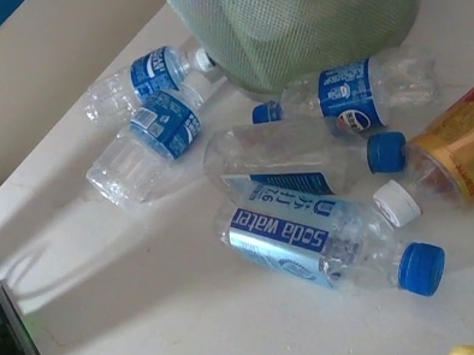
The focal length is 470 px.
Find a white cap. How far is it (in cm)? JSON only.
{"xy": [397, 199], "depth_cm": 31.8}
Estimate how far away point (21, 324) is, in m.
0.506
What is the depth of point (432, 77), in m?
0.353
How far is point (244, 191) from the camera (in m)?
0.370
